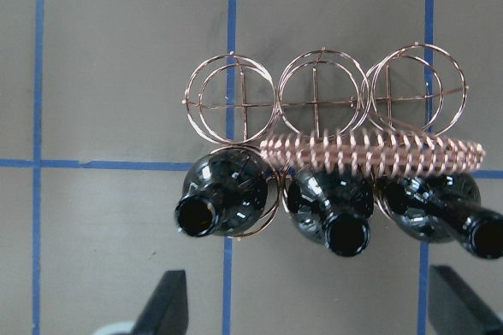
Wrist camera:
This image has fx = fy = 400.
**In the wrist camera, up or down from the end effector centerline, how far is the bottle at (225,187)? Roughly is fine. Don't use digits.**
Up nine millimetres

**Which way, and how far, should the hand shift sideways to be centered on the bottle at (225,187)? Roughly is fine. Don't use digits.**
Left forty-seven millimetres

